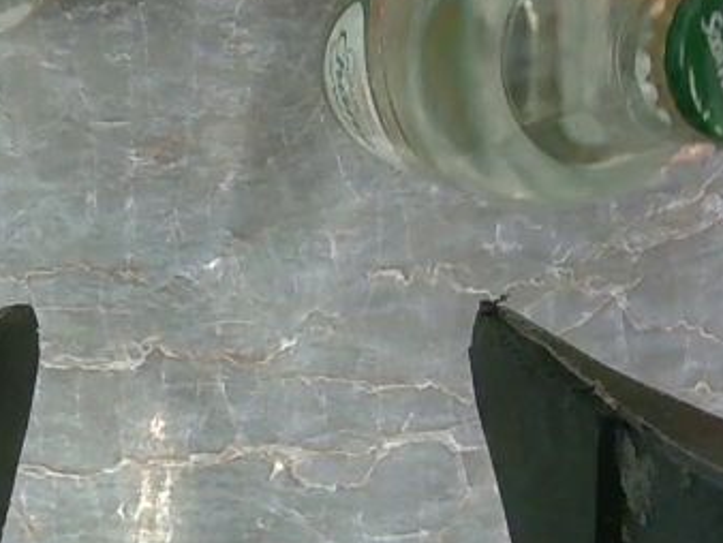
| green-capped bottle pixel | (546,65) |
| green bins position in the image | no green bins in view |
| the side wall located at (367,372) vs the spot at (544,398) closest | no side wall in this image |
